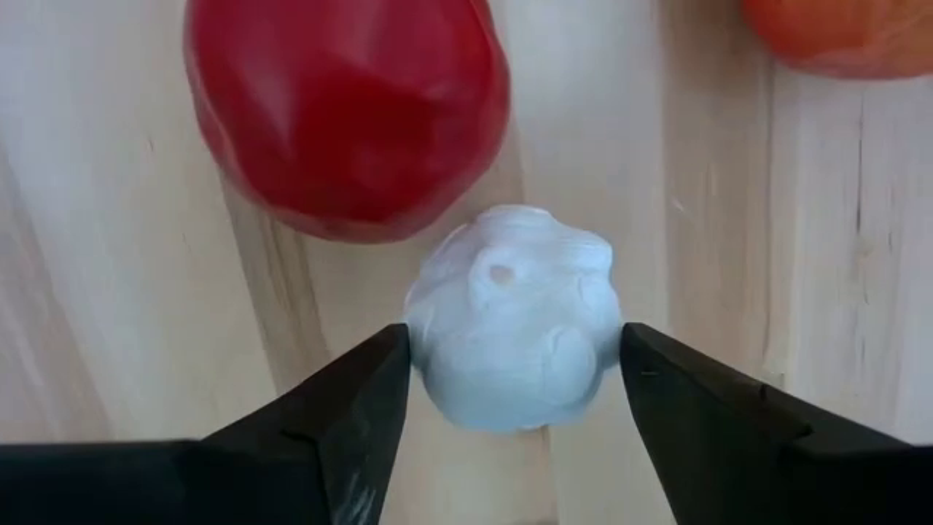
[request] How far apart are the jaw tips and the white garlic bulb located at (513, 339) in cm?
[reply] 1.1
